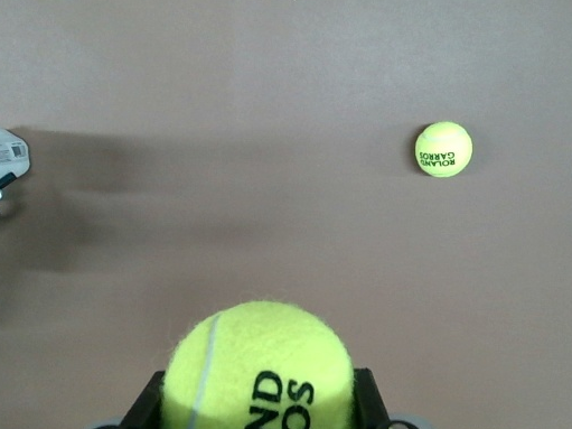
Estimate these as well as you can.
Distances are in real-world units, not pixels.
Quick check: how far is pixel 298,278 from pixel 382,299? 0.129 meters.
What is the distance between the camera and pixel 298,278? 0.634 meters.
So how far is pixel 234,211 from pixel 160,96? 0.180 meters.
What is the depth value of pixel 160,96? 0.578 meters.
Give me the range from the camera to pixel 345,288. 0.635 meters.
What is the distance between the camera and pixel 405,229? 0.608 meters.
